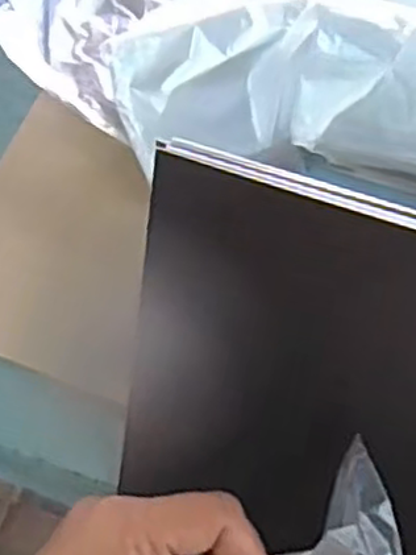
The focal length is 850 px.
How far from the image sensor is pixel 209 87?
44.5 centimetres

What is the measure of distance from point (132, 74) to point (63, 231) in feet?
0.342

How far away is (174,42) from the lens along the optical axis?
0.437 meters

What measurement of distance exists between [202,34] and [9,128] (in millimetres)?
157

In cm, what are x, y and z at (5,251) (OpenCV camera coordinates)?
(-11.8, -1.5, 49.0)

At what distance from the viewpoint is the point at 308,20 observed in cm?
40.9

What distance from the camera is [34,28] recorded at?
1.808 feet

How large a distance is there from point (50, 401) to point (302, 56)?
0.725 ft

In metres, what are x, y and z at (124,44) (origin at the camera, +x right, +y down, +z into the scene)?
(-0.045, -0.125, 0.443)

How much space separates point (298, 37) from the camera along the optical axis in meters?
0.413

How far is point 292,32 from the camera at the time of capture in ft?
1.359

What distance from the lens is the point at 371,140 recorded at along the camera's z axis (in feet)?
1.350

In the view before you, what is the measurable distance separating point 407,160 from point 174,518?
0.692 feet

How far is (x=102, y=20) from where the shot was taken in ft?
1.833

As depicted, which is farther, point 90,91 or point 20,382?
point 90,91

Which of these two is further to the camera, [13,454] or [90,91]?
[90,91]

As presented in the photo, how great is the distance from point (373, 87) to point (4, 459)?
0.256 metres

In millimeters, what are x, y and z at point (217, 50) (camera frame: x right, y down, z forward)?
(5, -118, 434)

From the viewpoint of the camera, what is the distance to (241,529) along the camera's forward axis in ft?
0.973

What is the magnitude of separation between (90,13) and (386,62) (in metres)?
0.249
